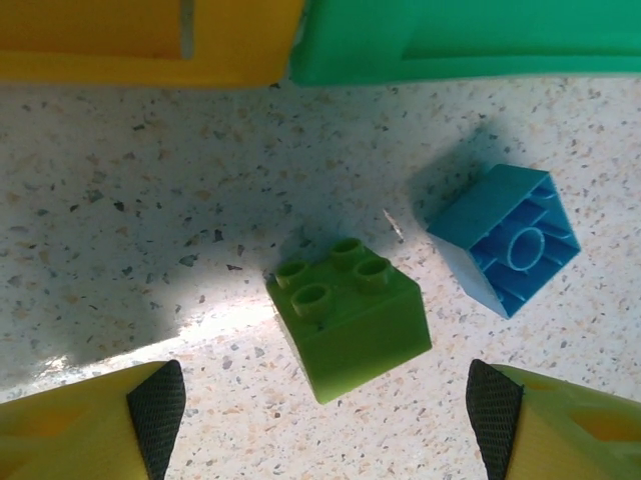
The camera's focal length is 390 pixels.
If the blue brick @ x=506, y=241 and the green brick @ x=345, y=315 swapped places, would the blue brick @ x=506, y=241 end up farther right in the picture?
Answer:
no
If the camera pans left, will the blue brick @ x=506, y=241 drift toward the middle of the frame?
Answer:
no
